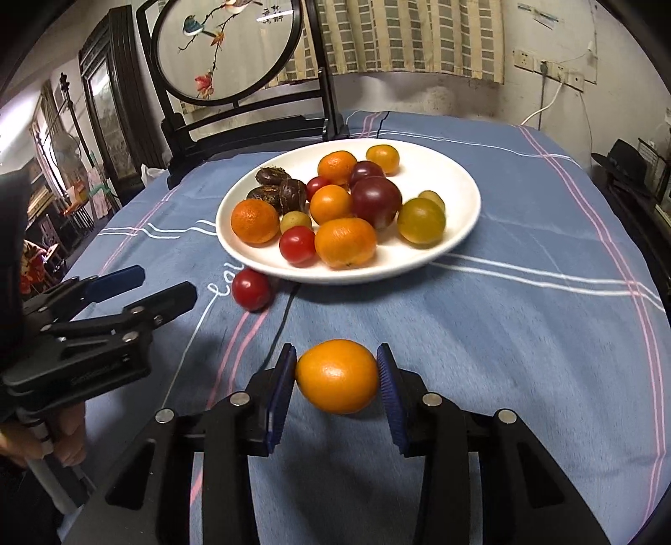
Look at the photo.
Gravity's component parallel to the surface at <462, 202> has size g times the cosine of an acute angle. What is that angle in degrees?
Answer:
42
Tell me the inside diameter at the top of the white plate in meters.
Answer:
0.25
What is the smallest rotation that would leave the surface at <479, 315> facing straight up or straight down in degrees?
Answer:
0
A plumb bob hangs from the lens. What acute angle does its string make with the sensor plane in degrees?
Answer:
47
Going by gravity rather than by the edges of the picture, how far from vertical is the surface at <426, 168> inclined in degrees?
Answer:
52
